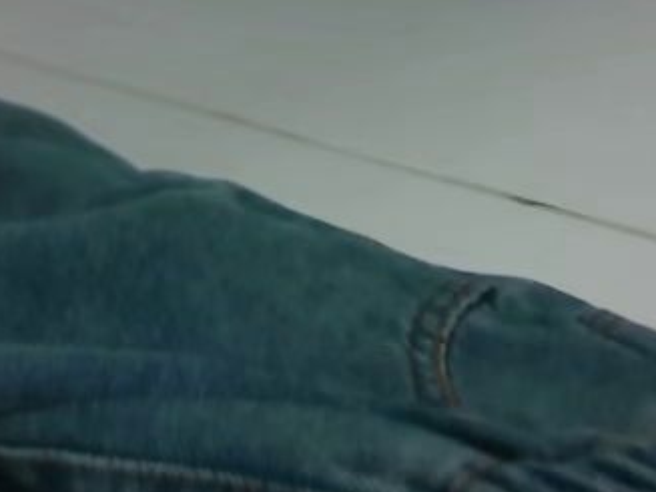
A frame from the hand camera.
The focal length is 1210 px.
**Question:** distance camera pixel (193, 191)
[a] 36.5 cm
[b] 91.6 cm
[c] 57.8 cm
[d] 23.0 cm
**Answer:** [a] 36.5 cm

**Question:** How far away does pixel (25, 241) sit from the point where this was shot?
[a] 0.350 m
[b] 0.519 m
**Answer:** [a] 0.350 m

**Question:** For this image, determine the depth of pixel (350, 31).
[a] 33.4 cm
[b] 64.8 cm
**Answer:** [b] 64.8 cm

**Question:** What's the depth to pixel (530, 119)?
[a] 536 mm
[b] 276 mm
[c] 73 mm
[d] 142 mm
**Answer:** [a] 536 mm

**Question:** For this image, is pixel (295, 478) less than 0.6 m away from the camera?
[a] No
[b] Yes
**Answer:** [b] Yes

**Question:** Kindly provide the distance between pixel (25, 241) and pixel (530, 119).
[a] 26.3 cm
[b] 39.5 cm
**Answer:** [a] 26.3 cm

